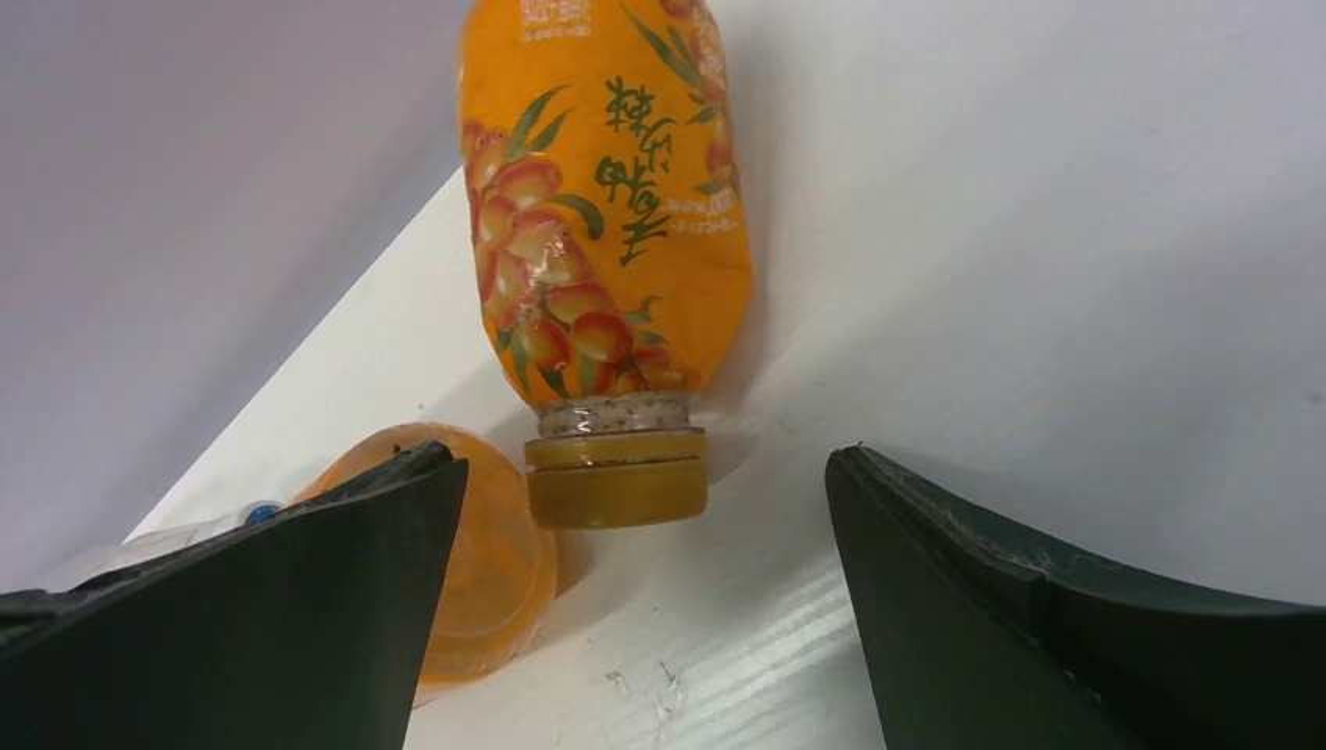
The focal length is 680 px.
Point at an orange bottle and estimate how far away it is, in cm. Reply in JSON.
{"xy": [596, 113], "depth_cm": 13.0}
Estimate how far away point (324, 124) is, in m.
0.204
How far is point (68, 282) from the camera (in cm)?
20.5
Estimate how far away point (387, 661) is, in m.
0.108
